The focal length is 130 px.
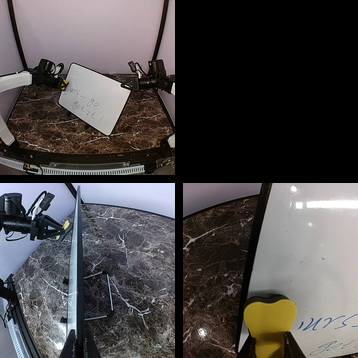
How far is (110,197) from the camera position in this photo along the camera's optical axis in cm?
60.8

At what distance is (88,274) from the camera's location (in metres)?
0.45

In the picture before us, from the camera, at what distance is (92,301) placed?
0.38 meters

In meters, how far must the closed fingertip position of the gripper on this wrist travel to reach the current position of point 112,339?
0.25

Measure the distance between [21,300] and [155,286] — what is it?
1.915 feet

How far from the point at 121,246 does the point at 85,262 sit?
150 millimetres

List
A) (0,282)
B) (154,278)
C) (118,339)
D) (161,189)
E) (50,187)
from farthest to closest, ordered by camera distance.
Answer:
(50,187), (0,282), (161,189), (154,278), (118,339)

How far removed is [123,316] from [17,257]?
2.418 ft

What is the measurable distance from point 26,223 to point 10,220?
5.7cm

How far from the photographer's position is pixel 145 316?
0.28m

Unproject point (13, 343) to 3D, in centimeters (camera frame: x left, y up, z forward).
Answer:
(33.0, -33.3, 42.4)

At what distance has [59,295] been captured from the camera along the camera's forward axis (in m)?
0.46

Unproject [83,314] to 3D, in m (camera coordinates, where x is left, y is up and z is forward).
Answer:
(0.003, -0.032, 0.089)

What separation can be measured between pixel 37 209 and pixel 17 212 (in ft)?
0.21

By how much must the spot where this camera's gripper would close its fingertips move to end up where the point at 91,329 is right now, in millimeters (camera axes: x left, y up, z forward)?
(-19, -117, 239)

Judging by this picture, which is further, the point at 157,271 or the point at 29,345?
the point at 29,345

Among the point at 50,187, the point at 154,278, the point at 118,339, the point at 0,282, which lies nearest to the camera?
the point at 118,339

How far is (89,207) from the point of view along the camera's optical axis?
72.1 centimetres

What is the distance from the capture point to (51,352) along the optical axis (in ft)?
1.11

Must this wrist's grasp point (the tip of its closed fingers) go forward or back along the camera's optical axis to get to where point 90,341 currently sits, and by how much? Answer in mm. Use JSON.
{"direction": "back", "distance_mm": 20}

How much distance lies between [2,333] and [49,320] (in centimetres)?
34.7

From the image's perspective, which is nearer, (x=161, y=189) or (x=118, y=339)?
(x=118, y=339)

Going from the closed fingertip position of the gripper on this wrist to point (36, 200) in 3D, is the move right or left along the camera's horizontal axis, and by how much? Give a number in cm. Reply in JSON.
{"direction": "left", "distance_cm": 13.8}

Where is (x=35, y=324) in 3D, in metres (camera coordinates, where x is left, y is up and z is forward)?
(0.202, -0.214, 0.430)

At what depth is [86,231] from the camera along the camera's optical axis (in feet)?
1.93

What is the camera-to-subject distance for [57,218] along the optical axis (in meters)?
0.80

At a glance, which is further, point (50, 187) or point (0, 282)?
point (50, 187)
